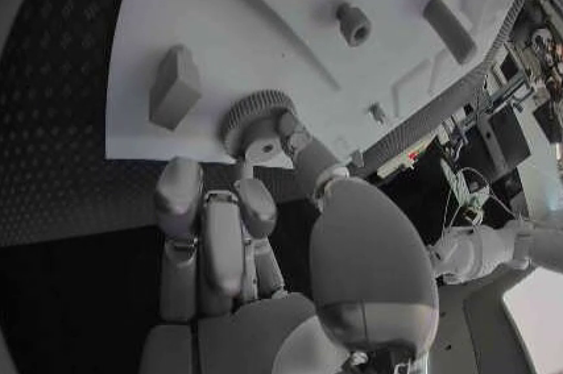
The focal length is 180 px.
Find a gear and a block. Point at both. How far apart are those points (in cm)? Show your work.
Gear: pixel (255, 120), depth ≈ 11.9 cm
Block: pixel (174, 87), depth ≈ 5.2 cm
Offset across the image ≈ 2.1 cm
Depth offset = 11.9 − 5.2 = 6.7 cm
Distance = √(offset across the image² + depth offset²) = √(2.1² + 6.7²) = 7.0 cm
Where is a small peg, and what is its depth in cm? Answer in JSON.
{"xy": [354, 24], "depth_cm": 5.9}
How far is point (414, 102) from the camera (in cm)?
21.7
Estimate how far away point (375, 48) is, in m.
0.102
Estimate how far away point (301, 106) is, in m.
0.141
